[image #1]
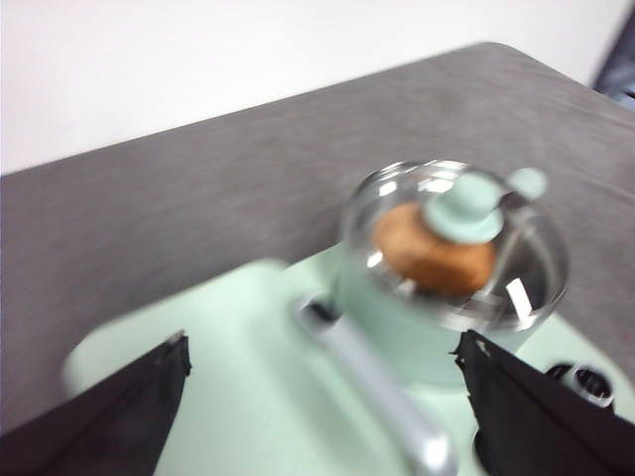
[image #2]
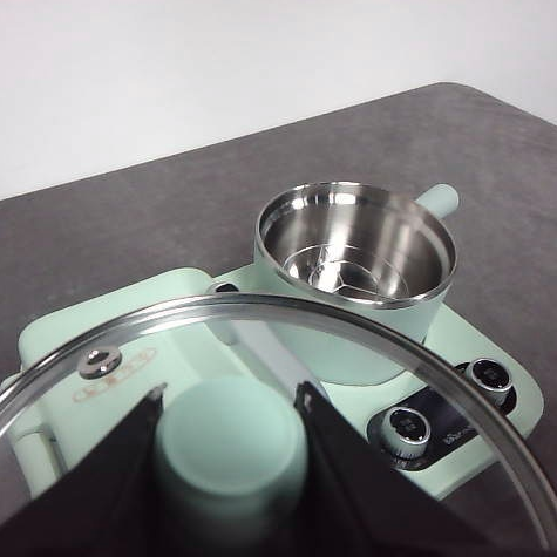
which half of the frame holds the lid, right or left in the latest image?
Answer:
Left.
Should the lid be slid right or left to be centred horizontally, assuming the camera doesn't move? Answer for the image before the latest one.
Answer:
Left.
